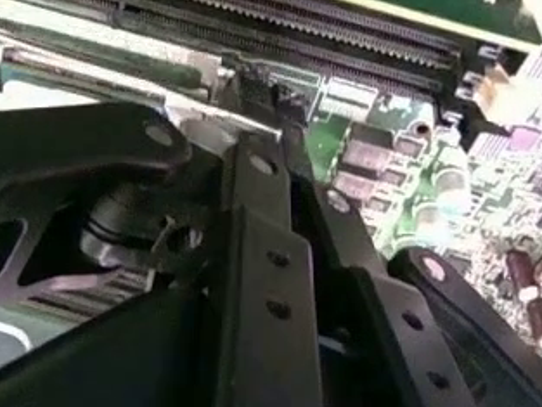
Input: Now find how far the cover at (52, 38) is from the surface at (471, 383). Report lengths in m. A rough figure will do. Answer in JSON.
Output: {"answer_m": 0.11}
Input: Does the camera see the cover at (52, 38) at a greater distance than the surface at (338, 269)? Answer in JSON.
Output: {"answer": true}
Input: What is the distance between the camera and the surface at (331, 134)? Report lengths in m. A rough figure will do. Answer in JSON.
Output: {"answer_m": 0.17}
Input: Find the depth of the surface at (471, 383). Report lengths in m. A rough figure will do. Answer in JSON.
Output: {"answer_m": 0.11}
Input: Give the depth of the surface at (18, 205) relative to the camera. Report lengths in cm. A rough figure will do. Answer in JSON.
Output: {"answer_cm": 9}
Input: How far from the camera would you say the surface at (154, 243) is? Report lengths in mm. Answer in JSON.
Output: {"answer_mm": 109}
